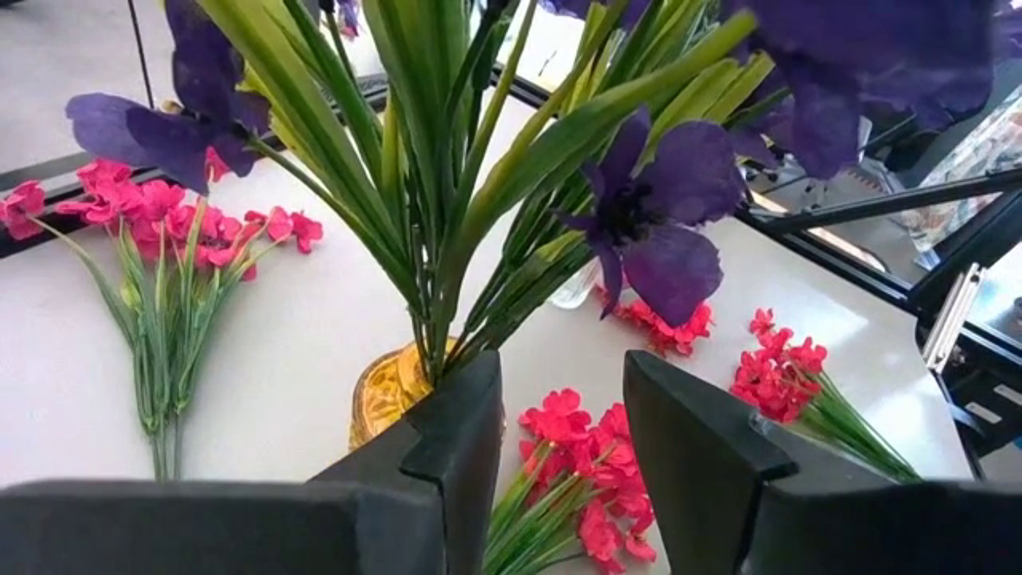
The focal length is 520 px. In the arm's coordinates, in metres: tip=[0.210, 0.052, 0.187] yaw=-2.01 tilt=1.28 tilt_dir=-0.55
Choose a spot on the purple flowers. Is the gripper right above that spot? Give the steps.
Purple flowers: at (647, 226)
Spot straight below the gripper: (563, 383)
Error right in the picture ≈ -0.003 m
Error up in the picture ≈ -0.001 m
Picture right, in the arm's axes = (cos(yaw), sin(yaw)) = (cos(-2.01), sin(-2.01)) = (-0.425, -0.905)
Picture up, in the arm's axes = (-sin(yaw), cos(yaw)) = (0.905, -0.425)
Move = error right × picture right + error up × picture up = -0.003 × (-0.425, -0.905) + (-0.001) × (0.905, -0.425) = (0.000, 0.003) m
Target = tip + move = (0.210, 0.052) + (0.000, 0.003) = (0.210, 0.055) m
Length of the move = √(0.000² + 0.003²) = 0.003 m
Lined up (within 0.02 m)? 0.003 < 0.02, so yes
